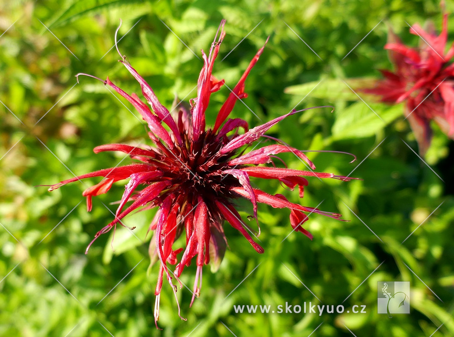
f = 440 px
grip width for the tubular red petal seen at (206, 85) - 5 millimetres
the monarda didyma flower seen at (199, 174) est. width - 65 millimetres
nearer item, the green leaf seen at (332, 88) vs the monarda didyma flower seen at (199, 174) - the monarda didyma flower
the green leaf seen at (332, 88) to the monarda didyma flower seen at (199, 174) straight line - 60 millimetres
